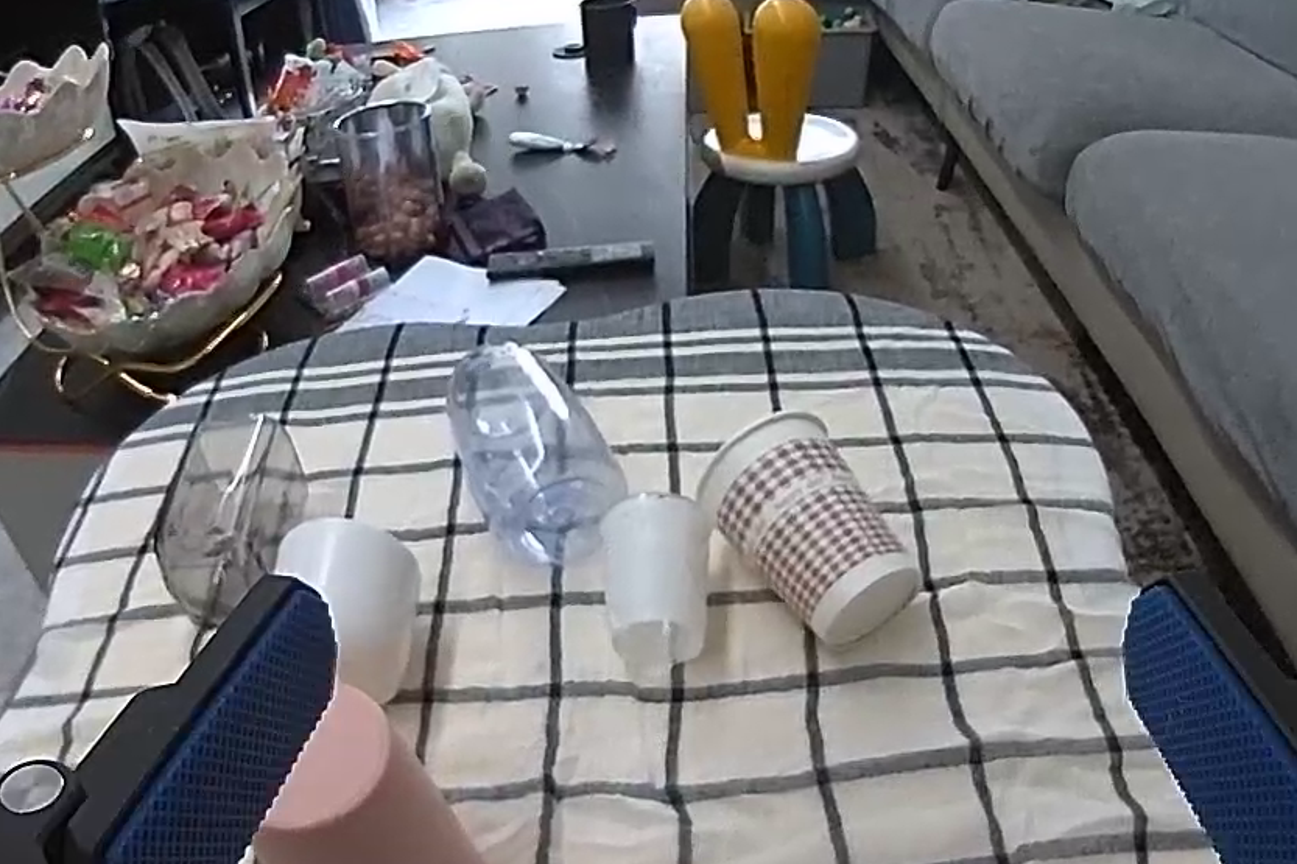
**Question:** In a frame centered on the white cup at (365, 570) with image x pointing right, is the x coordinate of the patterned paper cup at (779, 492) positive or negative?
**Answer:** positive

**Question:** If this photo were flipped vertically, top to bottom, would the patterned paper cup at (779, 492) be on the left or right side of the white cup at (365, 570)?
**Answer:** right

